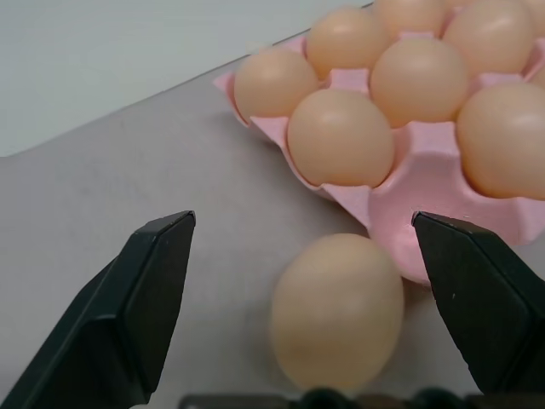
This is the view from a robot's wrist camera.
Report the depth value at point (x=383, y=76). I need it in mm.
132

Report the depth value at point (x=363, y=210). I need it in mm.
109

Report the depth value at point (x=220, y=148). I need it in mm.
153

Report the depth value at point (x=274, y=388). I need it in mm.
97

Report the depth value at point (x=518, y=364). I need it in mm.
61

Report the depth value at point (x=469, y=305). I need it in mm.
75

